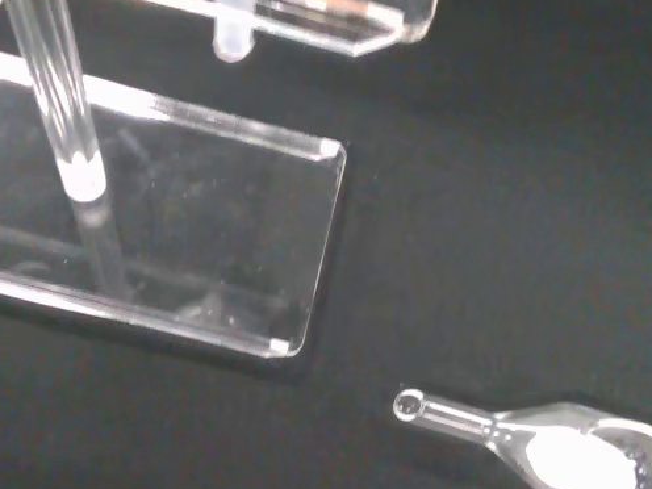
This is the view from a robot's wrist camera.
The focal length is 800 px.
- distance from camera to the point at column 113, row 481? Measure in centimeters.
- The camera is 28.3 cm from the point at column 113, row 481.
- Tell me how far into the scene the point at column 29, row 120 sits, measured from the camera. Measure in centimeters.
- Its depth is about 33.1 cm.
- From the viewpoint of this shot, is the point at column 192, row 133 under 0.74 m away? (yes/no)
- Yes.
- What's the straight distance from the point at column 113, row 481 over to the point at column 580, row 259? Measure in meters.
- Close to 0.209 m.
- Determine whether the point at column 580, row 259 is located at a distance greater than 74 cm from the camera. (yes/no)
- No.
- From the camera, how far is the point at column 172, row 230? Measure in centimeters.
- 32.2 cm.
